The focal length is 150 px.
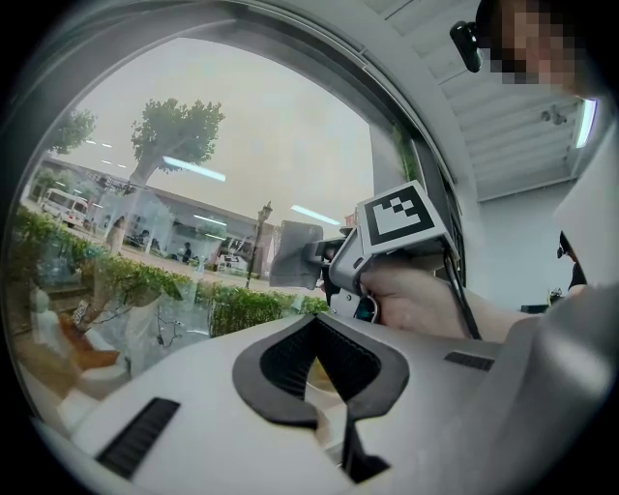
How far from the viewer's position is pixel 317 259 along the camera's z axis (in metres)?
0.184

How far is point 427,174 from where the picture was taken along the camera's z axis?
84.8 cm

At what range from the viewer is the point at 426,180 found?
33.29 inches

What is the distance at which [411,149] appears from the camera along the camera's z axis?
3.173 feet
